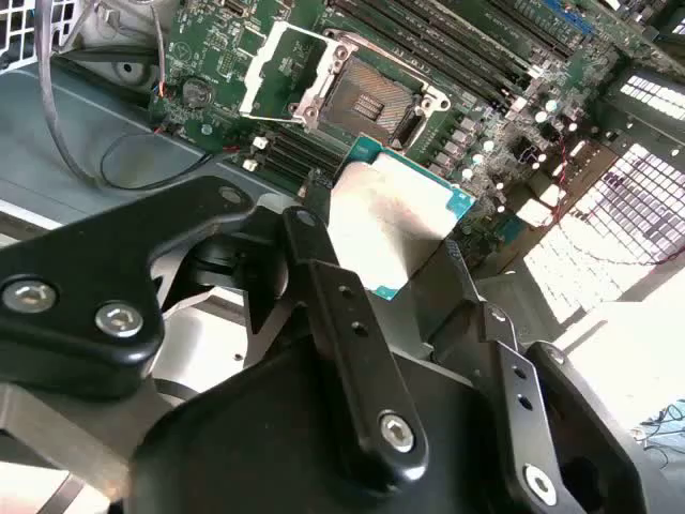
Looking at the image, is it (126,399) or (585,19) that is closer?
(126,399)

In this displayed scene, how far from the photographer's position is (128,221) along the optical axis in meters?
0.083

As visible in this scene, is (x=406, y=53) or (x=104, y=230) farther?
(x=406, y=53)

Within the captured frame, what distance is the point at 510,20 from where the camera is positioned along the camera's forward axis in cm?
27.3

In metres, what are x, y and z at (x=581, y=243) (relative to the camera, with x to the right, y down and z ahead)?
(0.168, -0.008, 0.294)

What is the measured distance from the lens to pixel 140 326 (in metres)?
0.066

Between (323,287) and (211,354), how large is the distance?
14.12 inches

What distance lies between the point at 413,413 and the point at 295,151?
0.283 m

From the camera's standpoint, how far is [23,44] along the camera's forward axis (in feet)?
0.815

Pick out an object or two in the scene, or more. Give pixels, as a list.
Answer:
- thin grey cable [43,64]

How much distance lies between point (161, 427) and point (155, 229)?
4.0 centimetres

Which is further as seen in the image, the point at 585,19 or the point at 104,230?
the point at 585,19

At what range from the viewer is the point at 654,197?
25.6cm

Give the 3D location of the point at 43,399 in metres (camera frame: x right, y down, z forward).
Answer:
(-0.043, 0.021, 0.060)

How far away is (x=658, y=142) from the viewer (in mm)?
266

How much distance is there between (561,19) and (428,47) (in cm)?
8.6

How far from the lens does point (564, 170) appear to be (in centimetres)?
31.9

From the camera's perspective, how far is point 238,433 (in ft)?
0.199
